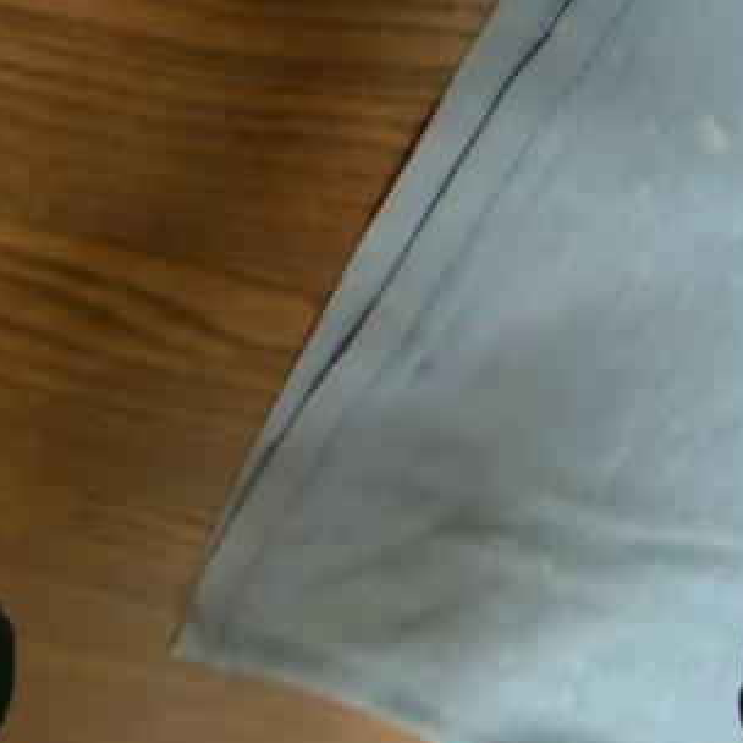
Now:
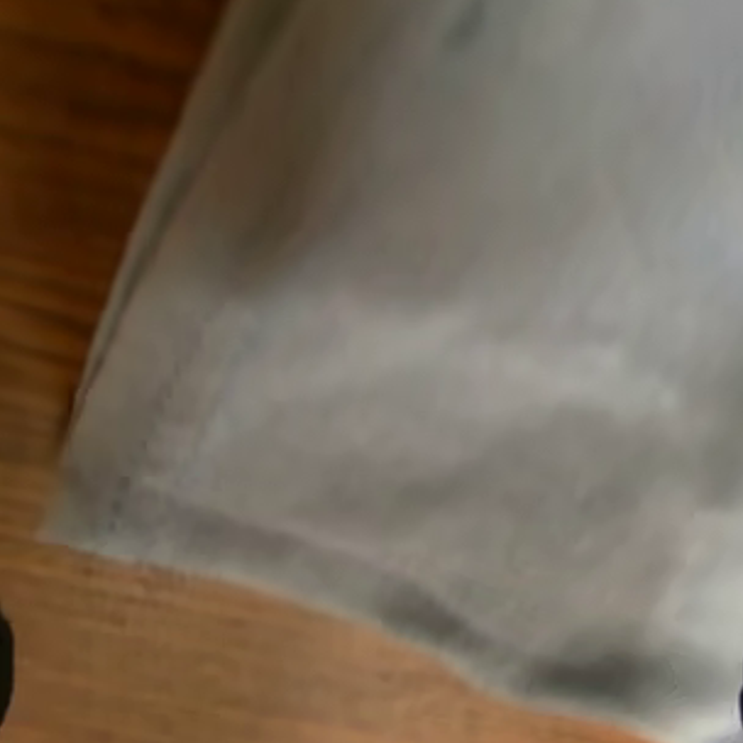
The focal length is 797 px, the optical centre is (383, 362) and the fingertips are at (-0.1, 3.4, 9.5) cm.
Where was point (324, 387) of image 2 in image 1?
[346, 562]
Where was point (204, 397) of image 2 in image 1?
[275, 568]
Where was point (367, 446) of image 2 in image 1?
[371, 597]
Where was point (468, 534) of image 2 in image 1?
[433, 652]
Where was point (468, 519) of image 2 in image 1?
[432, 643]
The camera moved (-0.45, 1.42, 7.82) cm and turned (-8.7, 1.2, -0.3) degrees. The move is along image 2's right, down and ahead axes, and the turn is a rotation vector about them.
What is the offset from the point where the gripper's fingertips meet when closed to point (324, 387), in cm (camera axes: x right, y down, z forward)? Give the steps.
Match in image 1: (346, 562)
Lens distortion: small
Without the rotation = (346, 562) rotated by (8.7, -1.2, 0.3) degrees = (330, 437)
Shift in y = 437 - 387 = 50 px
Pixels from centre = 437 - 362 = 75 px
Depth = (focal length * move down - pixels from centre * move ahead) / shift = (797 * 1.42 - 75 * 7.82) / 50 = (1131.74 - 586.5) / 50 = 545.24 / 50 = 10.9 cm
Right of the camera = (x - centre x) * depth / focal length = (324 - 383) * 10.9 / 797 = -0.8 cm
Down from the camera = (y - centre y) * depth / focal length = (387 - 362) * 10.9 / 797 = 0.3 cm
Offset = (right, down, depth) - fingertips = (-0.8, 0.3, 10.9) - (-0.1, 3.4, 9.5) = (-0.7, -3.1, 1.4) cm
Between the fingers? no
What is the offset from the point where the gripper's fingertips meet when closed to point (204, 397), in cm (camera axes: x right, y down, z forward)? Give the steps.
Match in image 1: (275, 568)
Lens distortion: small
Without the rotation = (275, 568) rotated by (8.7, -1.2, 0.3) degrees = (260, 443)
Shift in x = 260 - 204 = 56 px
Pixels from centre = 260 - 383 = -123 px
Depth = (focal length * move right - pixels from centre * move ahead) / shift = (797 * (-0.45) - (-123) * 7.82) / 56 = (-358.65 - (-961.86)) / 56 = 603.21 / 56 = 10.8 cm
Right of the camera = (x - centre x) * depth / focal length = (204 - 383) * 10.8 / 797 = -2.4 cm
Down from the camera = (y - centre y) * depth / focal length = (397 - 362) * 10.8 / 797 = 0.5 cm
Offset = (right, down, depth) - fingertips = (-2.4, 0.5, 10.8) - (-0.1, 3.4, 9.5) = (-2.3, -2.9, 1.3) cm
Between the fingers? no
